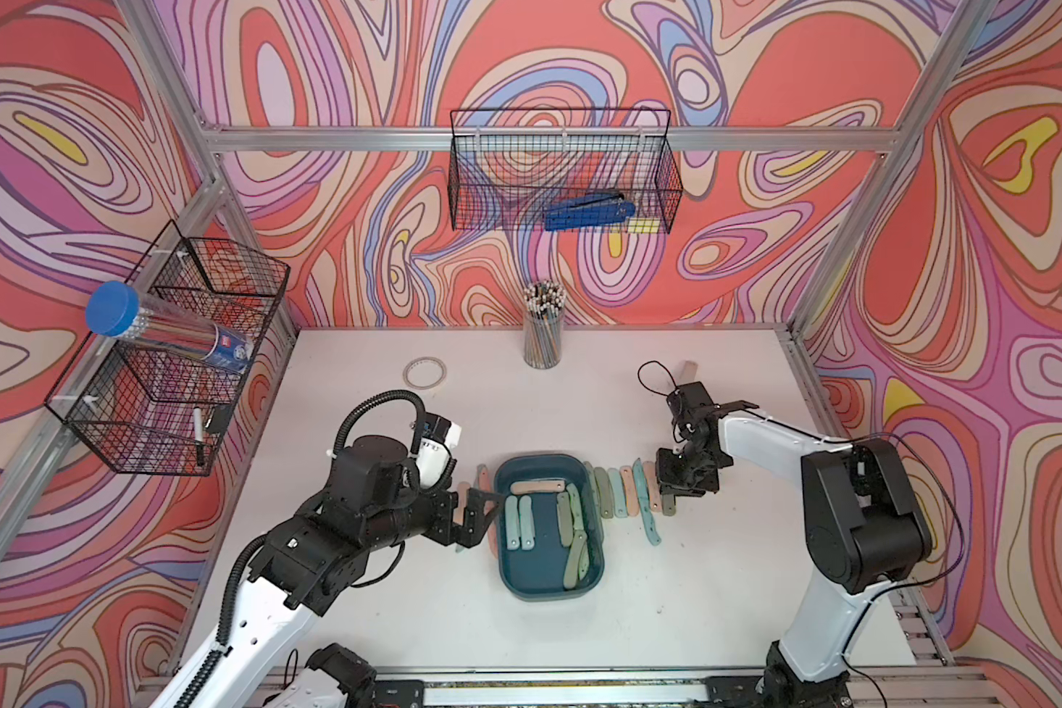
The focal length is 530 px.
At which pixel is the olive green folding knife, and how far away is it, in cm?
(608, 493), 96.3 cm
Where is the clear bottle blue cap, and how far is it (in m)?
(114, 309), 0.633 m
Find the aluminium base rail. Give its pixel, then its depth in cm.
(362, 707), 66.7 cm
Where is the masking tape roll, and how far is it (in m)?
(424, 373), 1.151 m
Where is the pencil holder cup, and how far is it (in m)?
(543, 302), 1.018 m
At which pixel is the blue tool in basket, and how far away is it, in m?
(616, 206), 0.877 m
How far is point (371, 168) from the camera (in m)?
0.97
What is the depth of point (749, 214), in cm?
104.7
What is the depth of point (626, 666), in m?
0.80
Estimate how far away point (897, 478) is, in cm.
52.1
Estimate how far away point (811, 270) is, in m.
1.16
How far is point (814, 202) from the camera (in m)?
1.03
